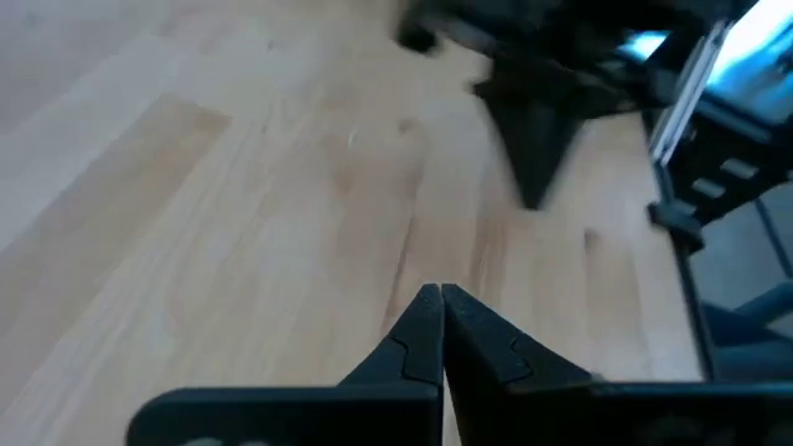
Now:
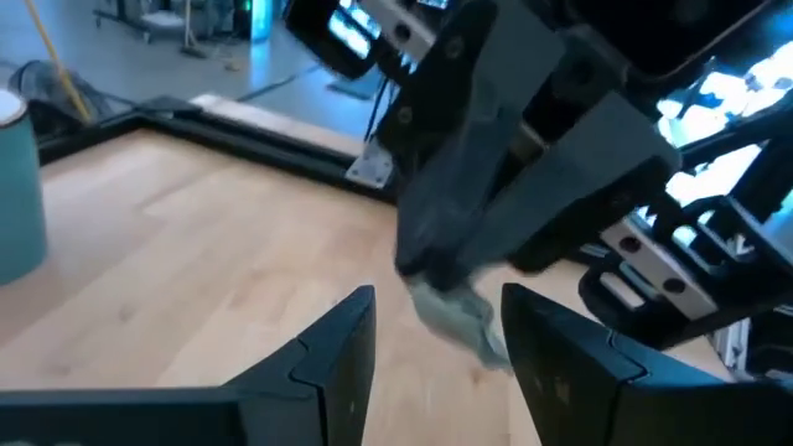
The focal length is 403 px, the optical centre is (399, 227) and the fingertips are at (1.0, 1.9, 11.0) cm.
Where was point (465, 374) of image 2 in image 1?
[393, 126]
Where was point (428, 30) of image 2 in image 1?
out of view
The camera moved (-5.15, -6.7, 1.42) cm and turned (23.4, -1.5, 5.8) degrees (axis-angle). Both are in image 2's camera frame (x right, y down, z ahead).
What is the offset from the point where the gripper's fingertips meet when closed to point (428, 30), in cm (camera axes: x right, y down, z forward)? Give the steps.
Same point in image 1: out of view, so can't triangulate
Depth ≈ 12.1 cm
Right of the camera = (x - centre x) * depth / focal length = (428 - 399) * 12.1 / 403 = 0.9 cm
Down from the camera = (y - centre y) * depth / focal length = (30 - 227) * 12.1 / 403 = -5.9 cm
Offset = (right, down, depth) - fingertips = (0.9, -5.9, 12.1) - (1.0, 1.9, 11.0) = (-0.1, -7.8, 1.1) cm
Between the fingers? no
